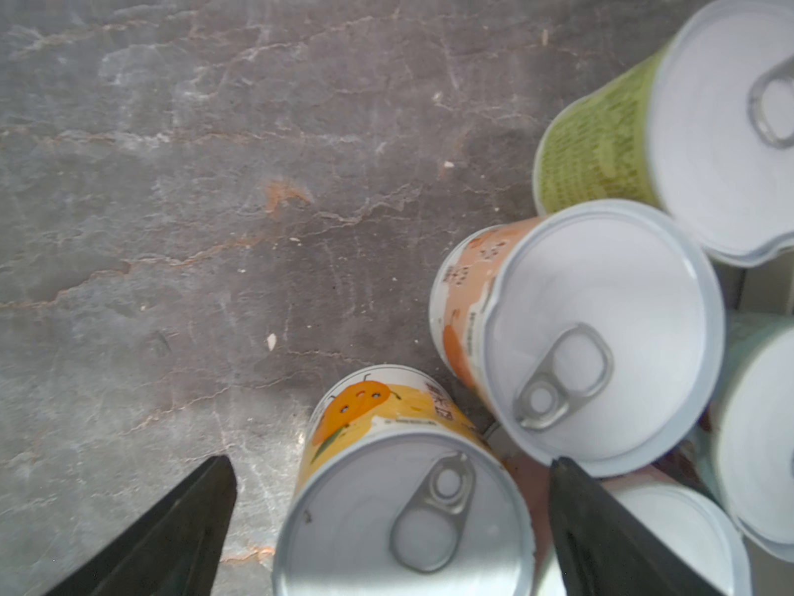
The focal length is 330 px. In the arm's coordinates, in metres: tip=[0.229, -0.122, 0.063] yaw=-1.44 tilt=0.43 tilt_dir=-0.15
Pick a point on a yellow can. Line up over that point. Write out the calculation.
Yellow can: at (403, 515)
Where the gripper would land: (383, 480)
Gap right in the picture ~ 0.005 m
Gap up in the picture ~ -0.008 m
Picture right, in the arm's axes = (cos(yaw), sin(yaw)) = (cos(-1.44), sin(-1.44)) = (0.130, -0.991)
Picture up, in the arm's axes = (-sin(yaw), cos(yaw)) = (0.991, 0.130)
Move = gap right * picture right + gap up * picture up = 0.005 * (0.130, -0.991) + (-0.008) * (0.991, 0.130) = (-0.007, -0.006) m
Goal = tip + move = (0.229, -0.122) + (-0.007, -0.006) = (0.222, -0.128) m
Length of the move = sqrt((-0.007)**2 + (-0.006)**2) = 0.009 m
Lined up before moving (within 0.02 m)? 0.009 < 0.02, so yes
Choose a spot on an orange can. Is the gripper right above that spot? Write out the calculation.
Orange can: at (588, 331)
Where the gripper would land: (383, 480)
Gap right in the picture ~ 0.060 m
Gap up in the picture ~ 0.039 m
Picture right, in the arm's axes = (cos(yaw), sin(yaw)) = (cos(-1.44), sin(-1.44)) = (0.130, -0.991)
Picture up, in the arm's axes = (-sin(yaw), cos(yaw)) = (0.991, 0.130)
Move = gap right * picture right + gap up * picture up = 0.060 * (0.130, -0.991) + 0.039 * (0.991, 0.130) = (0.046, -0.054) m
Goal = tip + move = (0.229, -0.122) + (0.046, -0.054) = (0.275, -0.176) m
Length of the move = sqrt(0.046**2 + (-0.054)**2) = 0.071 m
Lined up (within 0.02 m)? 0.071 >= 0.02, so no
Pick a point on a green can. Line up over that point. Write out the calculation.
Green can: at (728, 123)
Where the gripper would land: (383, 480)
Gap right in the picture ~ 0.102 m
Gap up in the picture ~ 0.095 m
Picture right, in the arm's axes = (cos(yaw), sin(yaw)) = (cos(-1.44), sin(-1.44)) = (0.130, -0.991)
Picture up, in the arm's axes = (-sin(yaw), cos(yaw)) = (0.991, 0.130)
Move = gap right * picture right + gap up * picture up = 0.102 * (0.130, -0.991) + 0.095 * (0.991, 0.130) = (0.107, -0.089) m
Goal = tip + move = (0.229, -0.122) + (0.107, -0.089) = (0.336, -0.211) m
Length of the move = sqrt(0.107**2 + (-0.089)**2) = 0.139 m
Lined up before moving (within 0.02 m)? 0.139 >= 0.02, so no
